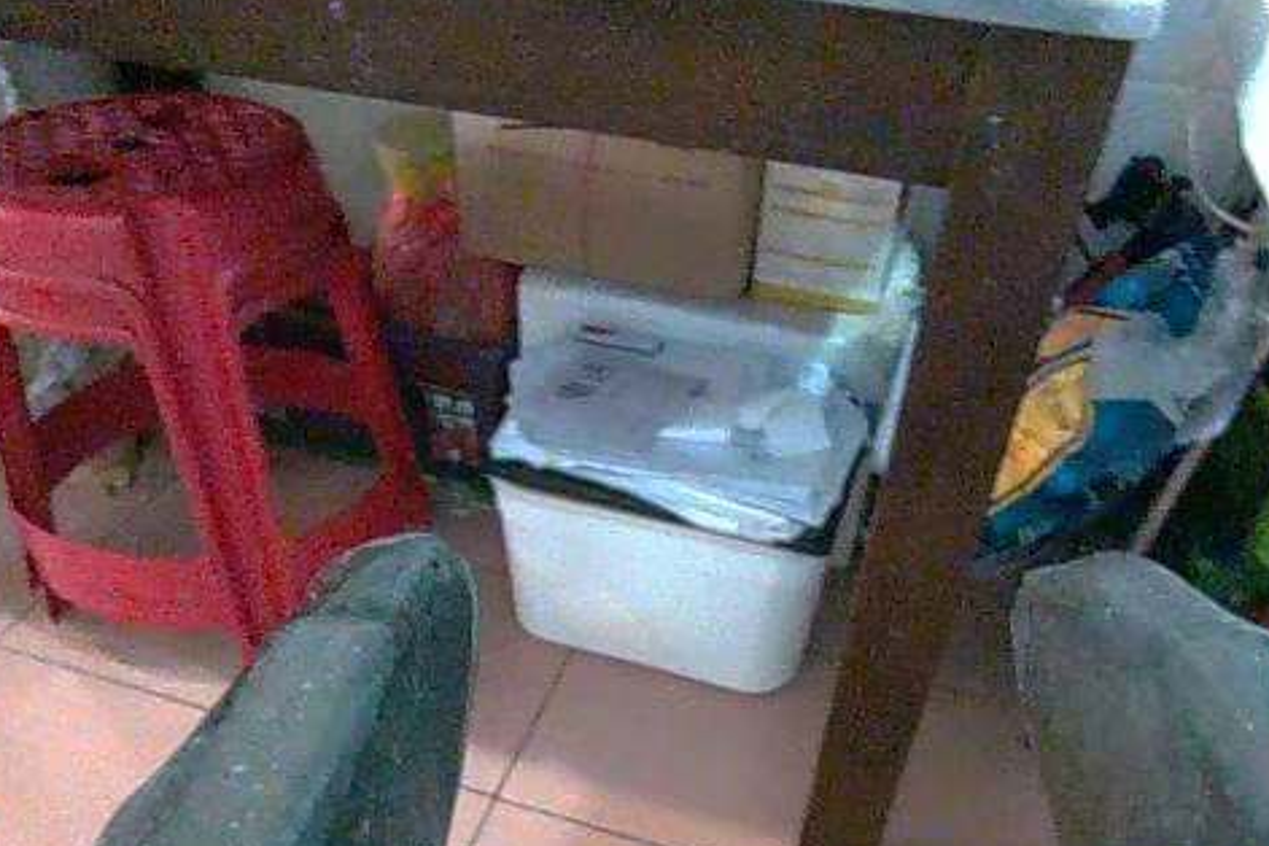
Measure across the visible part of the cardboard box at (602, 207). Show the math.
Real size ≈ 29.4 cm
Edge pixels: (461, 186), (751, 231)
Size in pixels = √((751 − 461)² + (231 − 186)²) = 293 px
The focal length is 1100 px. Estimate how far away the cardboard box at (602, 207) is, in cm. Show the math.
Distance from the camera = focal length × real size ÷ size in pixels = 1100 × 29.4 ÷ 293 = 110.4 cm
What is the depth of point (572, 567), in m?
1.033
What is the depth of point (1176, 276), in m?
0.868
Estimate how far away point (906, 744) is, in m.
0.773
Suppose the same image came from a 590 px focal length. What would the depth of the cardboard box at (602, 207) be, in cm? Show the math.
Distance from the camera = focal length × real size ÷ size in pixels = 590 × 29.4 ÷ 293 = 59.2 cm
